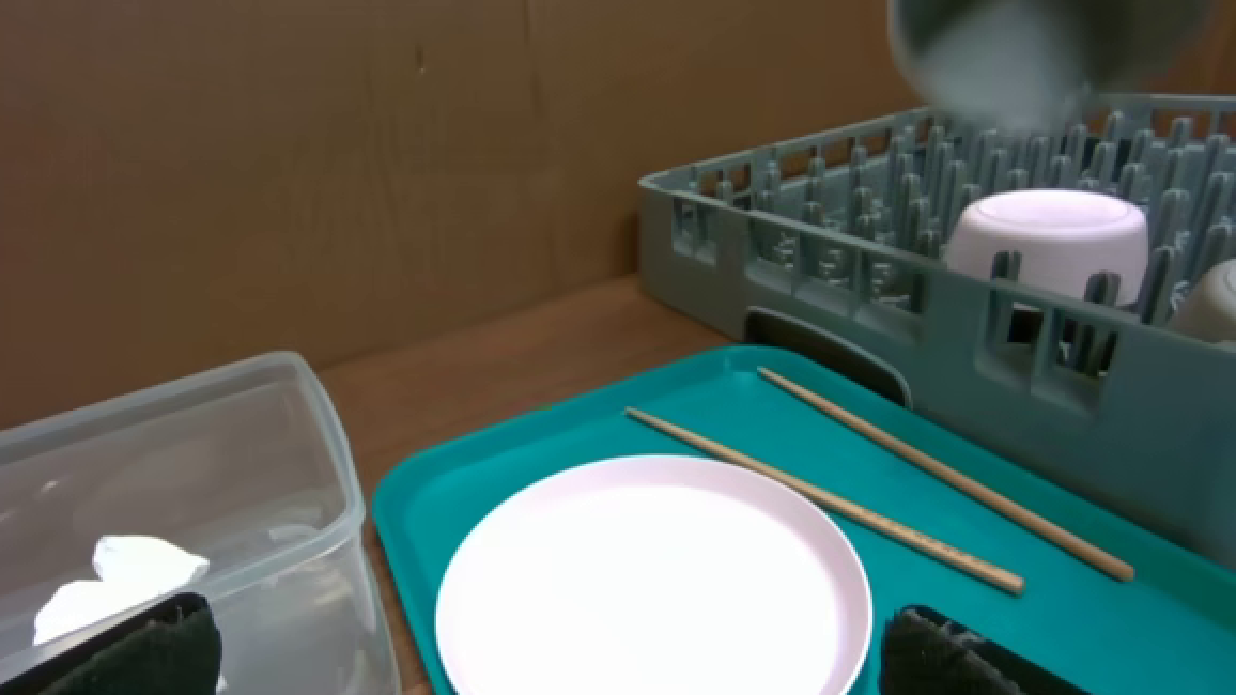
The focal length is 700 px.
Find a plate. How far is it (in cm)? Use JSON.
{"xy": [653, 595], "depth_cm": 32.2}
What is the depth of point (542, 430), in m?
0.456
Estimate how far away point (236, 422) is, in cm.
37.3
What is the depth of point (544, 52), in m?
0.583
